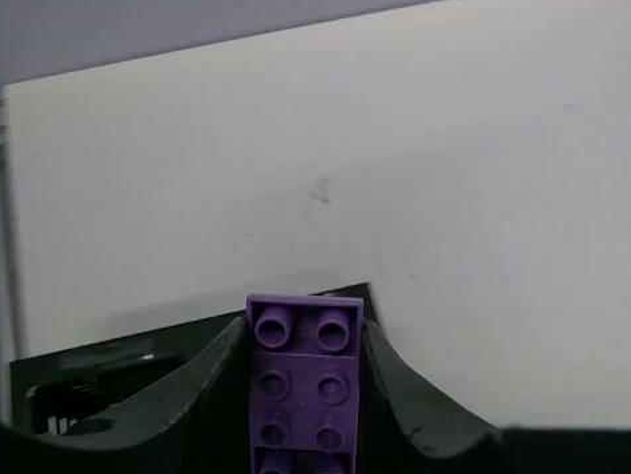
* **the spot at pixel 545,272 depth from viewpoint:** 42 cm
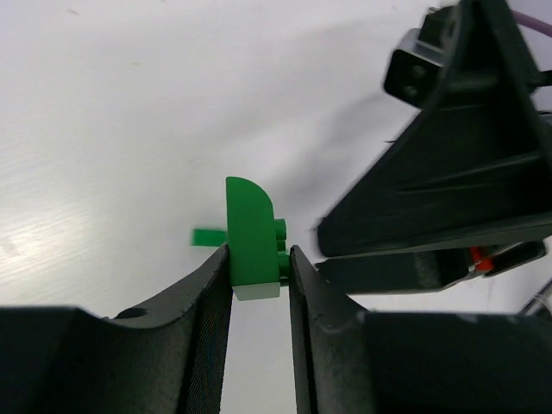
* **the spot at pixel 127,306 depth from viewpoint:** 29 cm
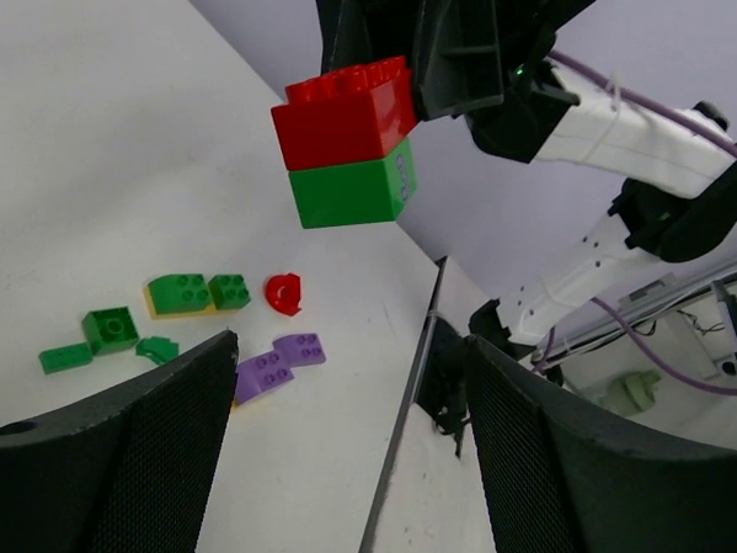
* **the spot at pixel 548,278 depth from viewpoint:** 58 cm
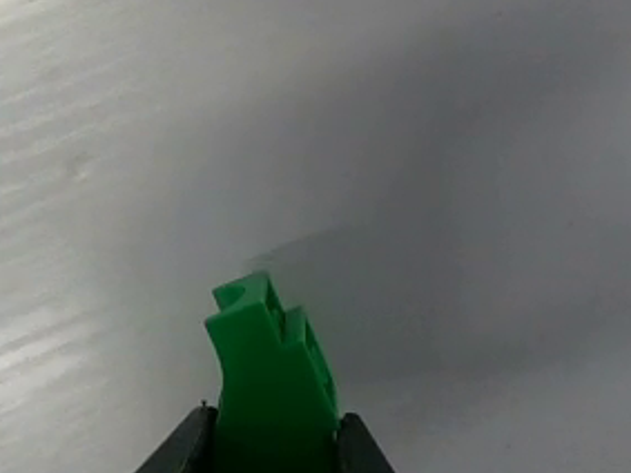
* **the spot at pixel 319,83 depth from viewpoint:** 14 cm
